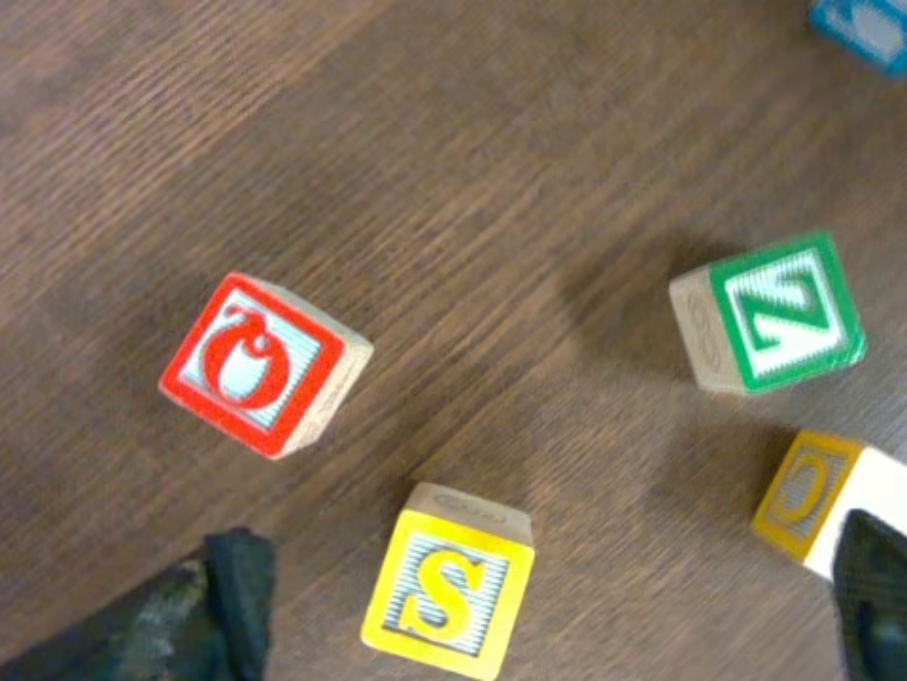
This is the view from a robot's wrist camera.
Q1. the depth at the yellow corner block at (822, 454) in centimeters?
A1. around 15.1 centimetres

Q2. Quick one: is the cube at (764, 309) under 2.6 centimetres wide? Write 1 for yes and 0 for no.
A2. 0

